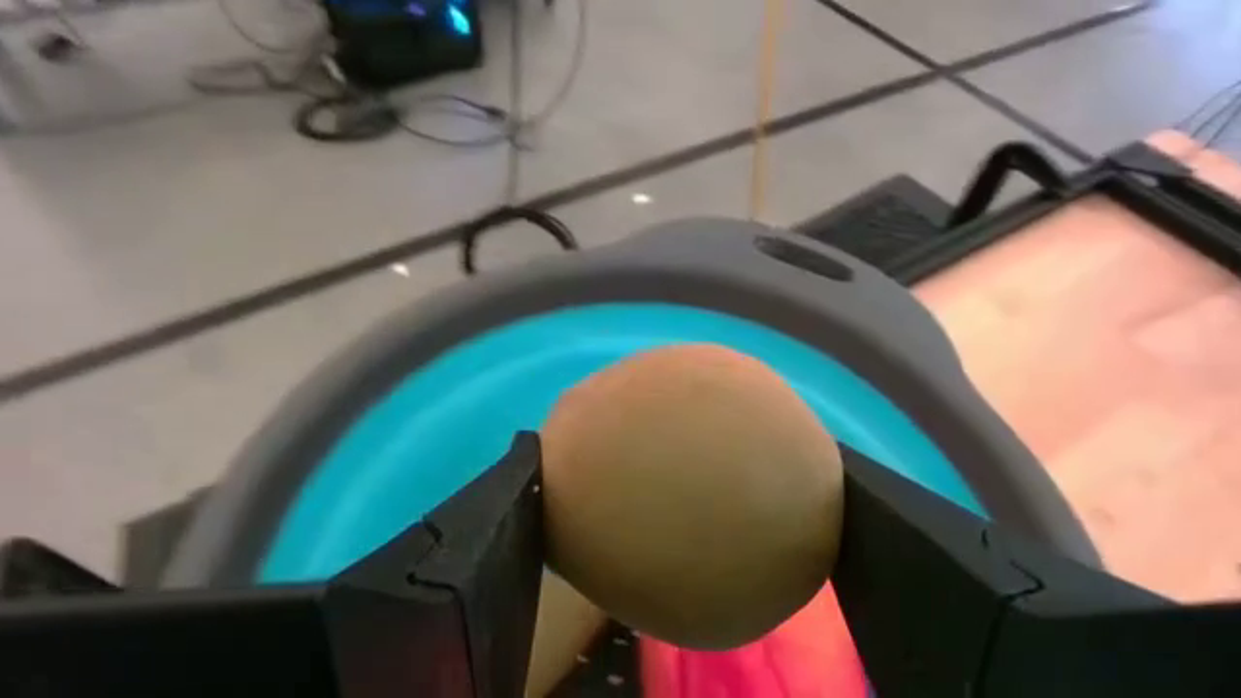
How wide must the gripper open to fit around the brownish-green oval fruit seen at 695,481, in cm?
4.4
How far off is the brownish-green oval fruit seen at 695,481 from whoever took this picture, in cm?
8.6
